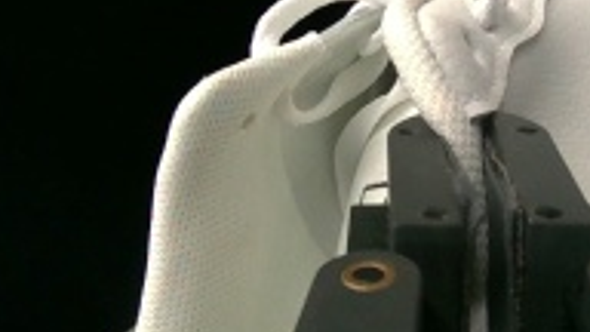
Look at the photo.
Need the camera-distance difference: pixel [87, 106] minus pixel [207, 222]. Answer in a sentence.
The additional distance from the camera to pixel [87, 106], beyond pixel [207, 222], is 114.1 centimeters.
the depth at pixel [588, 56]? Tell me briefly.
From the lens, pixel [588, 56] is about 15.3 centimeters away.
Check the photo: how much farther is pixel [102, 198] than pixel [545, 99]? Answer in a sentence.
Along the viewing axis, pixel [102, 198] lies beyond pixel [545, 99] by 117.4 centimeters.
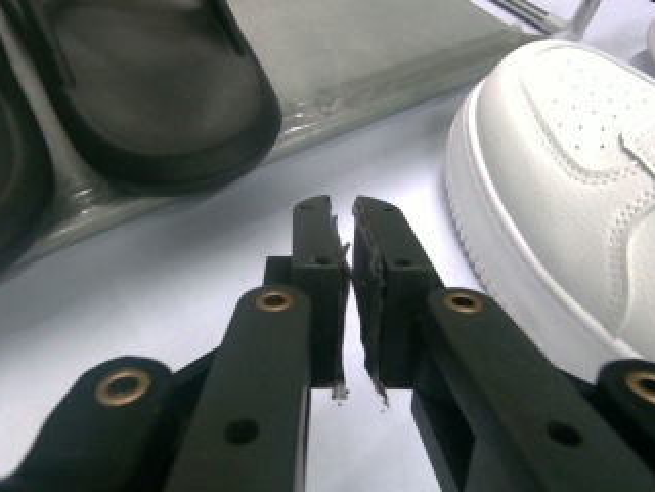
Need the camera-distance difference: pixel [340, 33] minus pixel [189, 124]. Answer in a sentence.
The additional distance from the camera to pixel [340, 33], beyond pixel [189, 124], is 11.2 centimeters.
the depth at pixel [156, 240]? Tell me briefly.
From the lens, pixel [156, 240] is about 18.0 centimeters away.
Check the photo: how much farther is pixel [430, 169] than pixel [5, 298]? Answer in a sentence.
Along the viewing axis, pixel [430, 169] lies beyond pixel [5, 298] by 6.5 centimeters.
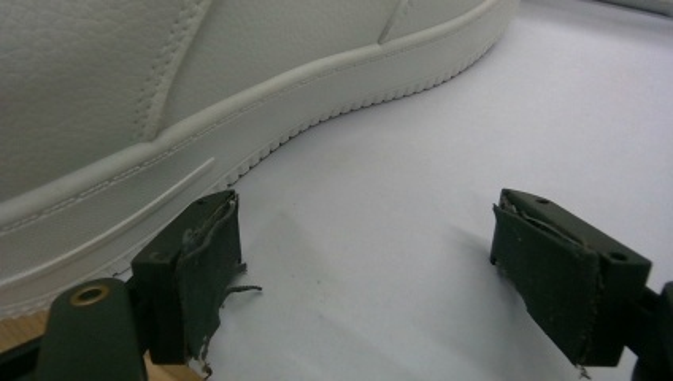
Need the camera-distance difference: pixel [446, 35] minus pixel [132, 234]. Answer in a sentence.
The additional distance from the camera to pixel [446, 35], beyond pixel [132, 234], is 4.0 centimeters.
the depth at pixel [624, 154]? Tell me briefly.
From the lens, pixel [624, 154] is about 13.0 centimeters away.
